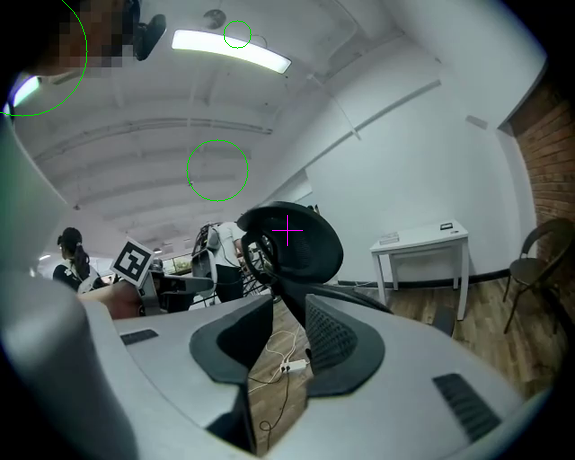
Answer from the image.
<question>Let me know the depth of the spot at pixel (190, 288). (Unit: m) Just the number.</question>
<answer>0.20</answer>
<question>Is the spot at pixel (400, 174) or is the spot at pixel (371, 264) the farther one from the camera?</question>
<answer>spot at pixel (371, 264)</answer>
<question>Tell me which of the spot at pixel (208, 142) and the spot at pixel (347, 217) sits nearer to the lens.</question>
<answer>spot at pixel (347, 217)</answer>
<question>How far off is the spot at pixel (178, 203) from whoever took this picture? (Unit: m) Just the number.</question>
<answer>4.44</answer>
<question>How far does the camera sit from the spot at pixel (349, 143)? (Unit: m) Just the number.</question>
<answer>1.59</answer>
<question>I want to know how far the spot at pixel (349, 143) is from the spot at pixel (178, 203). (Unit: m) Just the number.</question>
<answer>5.90</answer>
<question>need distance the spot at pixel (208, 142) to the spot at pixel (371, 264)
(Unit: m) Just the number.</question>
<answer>4.08</answer>
